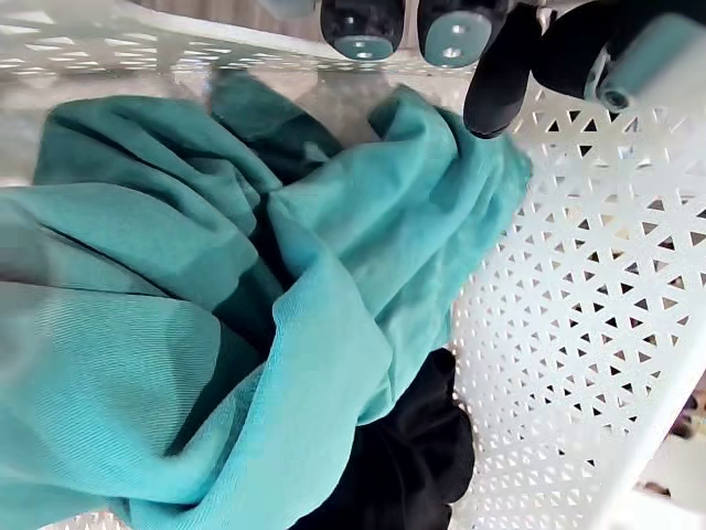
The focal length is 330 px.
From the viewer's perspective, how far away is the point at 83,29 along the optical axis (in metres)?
0.053

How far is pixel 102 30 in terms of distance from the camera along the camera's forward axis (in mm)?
55

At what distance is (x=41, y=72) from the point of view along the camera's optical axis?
0.092 m

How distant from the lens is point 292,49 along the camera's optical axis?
9.3 cm

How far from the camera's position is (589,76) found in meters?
0.058

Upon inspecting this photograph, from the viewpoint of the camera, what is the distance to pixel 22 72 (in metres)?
0.088

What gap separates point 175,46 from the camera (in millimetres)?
80

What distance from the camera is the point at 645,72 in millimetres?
45

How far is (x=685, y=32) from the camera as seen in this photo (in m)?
0.045

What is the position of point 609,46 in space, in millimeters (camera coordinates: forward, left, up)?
(46, -34, 31)
